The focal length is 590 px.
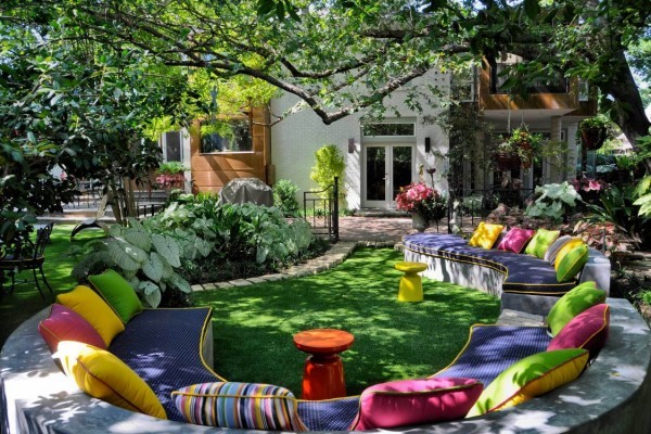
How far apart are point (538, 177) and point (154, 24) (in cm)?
1547

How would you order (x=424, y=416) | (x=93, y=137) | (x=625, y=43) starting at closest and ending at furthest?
(x=424, y=416) → (x=93, y=137) → (x=625, y=43)

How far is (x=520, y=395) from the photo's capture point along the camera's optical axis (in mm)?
2734

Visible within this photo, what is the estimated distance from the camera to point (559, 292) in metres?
6.18

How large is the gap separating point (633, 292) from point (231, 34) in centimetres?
796

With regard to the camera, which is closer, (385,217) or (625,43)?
(625,43)

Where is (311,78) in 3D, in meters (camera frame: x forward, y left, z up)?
(10.89, 0.25, 2.56)

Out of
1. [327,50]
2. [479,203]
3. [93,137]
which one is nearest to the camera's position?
[93,137]

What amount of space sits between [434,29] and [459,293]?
352cm

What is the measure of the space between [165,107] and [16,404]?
459 cm

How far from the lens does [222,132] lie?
18125mm

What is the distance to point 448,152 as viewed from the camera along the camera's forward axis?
18469 millimetres

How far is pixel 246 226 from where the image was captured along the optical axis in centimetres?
986

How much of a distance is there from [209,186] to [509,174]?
9.67 m

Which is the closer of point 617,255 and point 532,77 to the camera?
point 532,77

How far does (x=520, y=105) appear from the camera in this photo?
16672 mm

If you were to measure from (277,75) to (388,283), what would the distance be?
5.62m

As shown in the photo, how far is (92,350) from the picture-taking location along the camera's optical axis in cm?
295

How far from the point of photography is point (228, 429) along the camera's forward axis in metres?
2.42

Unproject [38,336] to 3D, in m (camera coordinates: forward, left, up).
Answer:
(3.85, 1.87, -0.78)

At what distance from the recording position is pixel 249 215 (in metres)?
10.4

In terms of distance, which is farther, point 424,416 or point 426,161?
point 426,161

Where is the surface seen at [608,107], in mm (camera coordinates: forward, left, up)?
(4863, -2332, 900)
